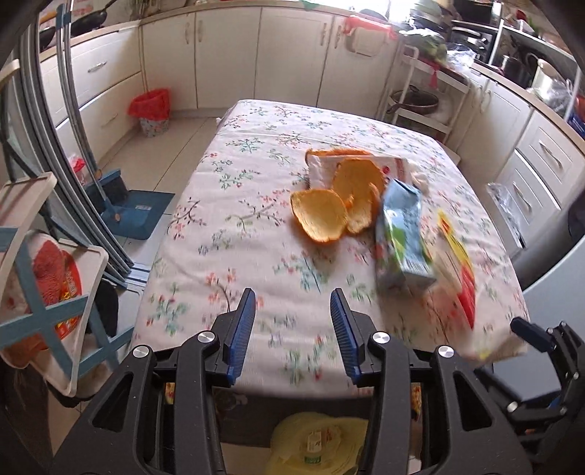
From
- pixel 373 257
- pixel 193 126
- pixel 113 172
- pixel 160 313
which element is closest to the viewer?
pixel 160 313

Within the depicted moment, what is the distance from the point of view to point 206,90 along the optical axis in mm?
1078

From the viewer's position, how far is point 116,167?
0.894 m

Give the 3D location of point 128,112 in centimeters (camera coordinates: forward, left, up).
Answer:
(90.8, 94.9, 73.2)

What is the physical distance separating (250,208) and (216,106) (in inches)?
50.73

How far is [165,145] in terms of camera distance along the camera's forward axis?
103.0 cm

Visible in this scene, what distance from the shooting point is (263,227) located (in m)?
0.225

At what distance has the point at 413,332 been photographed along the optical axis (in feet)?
0.560

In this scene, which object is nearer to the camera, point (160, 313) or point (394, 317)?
point (160, 313)

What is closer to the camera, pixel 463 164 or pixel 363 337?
pixel 363 337

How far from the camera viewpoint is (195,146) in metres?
1.035

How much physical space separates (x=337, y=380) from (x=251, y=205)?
0.190m

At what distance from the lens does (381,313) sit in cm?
18.1

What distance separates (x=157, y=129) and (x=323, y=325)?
4.618ft

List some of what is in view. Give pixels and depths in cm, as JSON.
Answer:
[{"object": "white cart", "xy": [426, 120], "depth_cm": 89.0}, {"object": "red-lined waste bin", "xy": [152, 110], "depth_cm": 93.0}, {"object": "white-and-red carton", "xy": [325, 166], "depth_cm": 26.2}, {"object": "blue drink carton", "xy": [402, 241], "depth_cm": 18.6}, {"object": "blue dustpan", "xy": [135, 212], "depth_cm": 66.3}, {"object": "yellow-and-red packet", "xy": [459, 263], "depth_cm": 19.1}]

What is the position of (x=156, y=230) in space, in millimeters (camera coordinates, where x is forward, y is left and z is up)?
(705, 483, 26)

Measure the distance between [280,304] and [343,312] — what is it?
0.284 ft

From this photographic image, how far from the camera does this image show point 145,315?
149 mm
